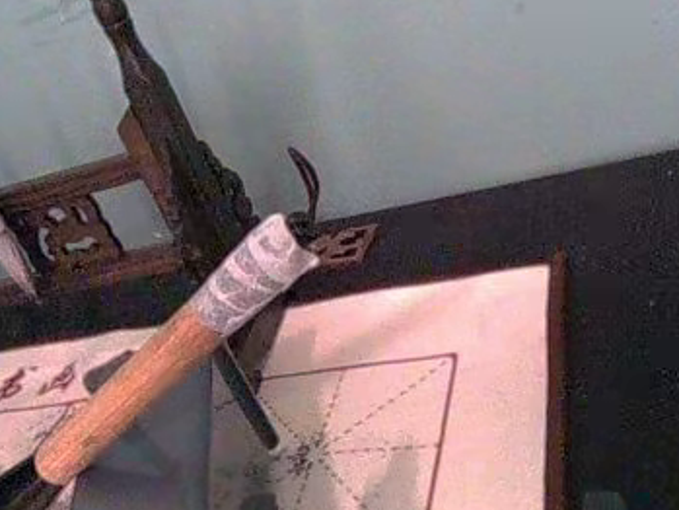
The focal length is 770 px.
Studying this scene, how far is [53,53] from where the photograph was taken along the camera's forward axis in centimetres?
45.1

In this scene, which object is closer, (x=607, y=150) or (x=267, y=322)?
(x=267, y=322)

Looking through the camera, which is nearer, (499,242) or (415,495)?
(415,495)

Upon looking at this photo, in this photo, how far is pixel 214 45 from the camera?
421mm

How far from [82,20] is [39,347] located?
0.185 meters

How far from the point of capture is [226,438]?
248mm

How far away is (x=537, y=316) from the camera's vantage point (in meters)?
0.311

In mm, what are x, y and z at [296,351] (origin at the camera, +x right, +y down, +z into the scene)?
(-19, 45, 356)

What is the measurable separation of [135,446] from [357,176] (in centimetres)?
24.8

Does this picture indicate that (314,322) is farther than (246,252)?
Yes

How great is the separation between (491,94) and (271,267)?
0.856 feet

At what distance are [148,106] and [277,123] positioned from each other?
132 millimetres

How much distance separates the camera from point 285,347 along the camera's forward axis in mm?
363

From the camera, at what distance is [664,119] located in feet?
1.254

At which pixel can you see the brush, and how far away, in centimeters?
(150, 372), 19.7 centimeters

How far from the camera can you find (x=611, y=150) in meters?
0.397

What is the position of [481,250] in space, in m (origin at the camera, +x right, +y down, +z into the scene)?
(0.070, -0.002, 0.371)

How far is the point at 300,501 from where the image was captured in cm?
27.6
